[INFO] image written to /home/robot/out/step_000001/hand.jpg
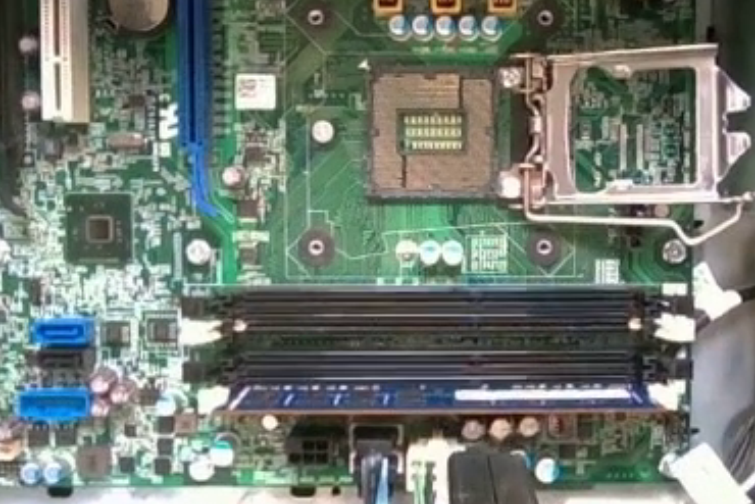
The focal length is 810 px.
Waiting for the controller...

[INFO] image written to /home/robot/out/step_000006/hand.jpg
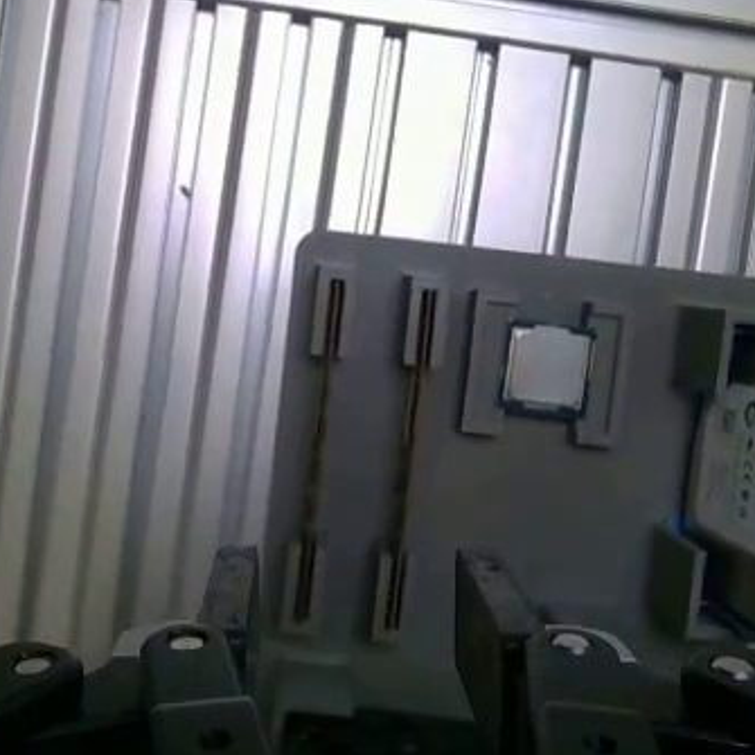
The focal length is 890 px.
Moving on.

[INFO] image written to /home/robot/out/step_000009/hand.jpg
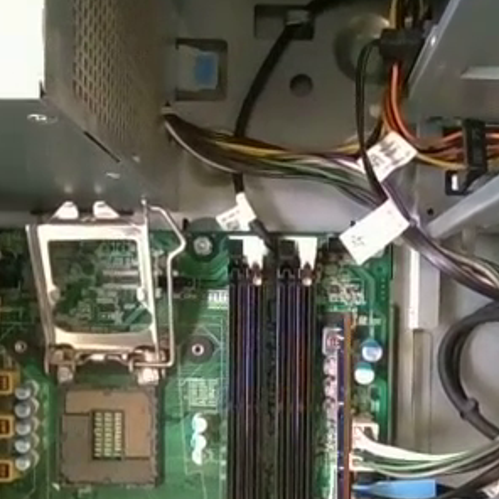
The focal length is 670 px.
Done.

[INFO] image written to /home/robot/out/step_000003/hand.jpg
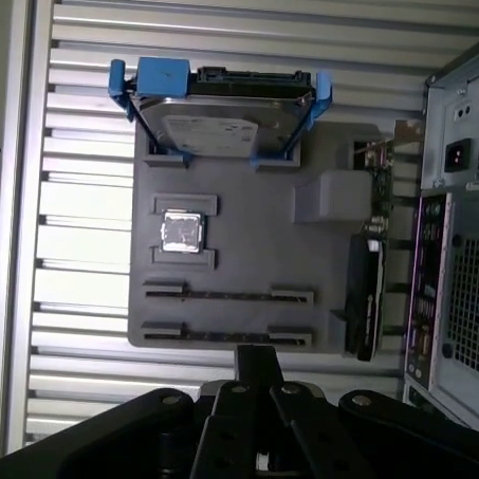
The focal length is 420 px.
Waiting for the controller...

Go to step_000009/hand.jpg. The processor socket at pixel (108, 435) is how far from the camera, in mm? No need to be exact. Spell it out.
two hundred eighty-two millimetres
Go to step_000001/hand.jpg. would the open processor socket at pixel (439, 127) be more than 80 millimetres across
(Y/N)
N
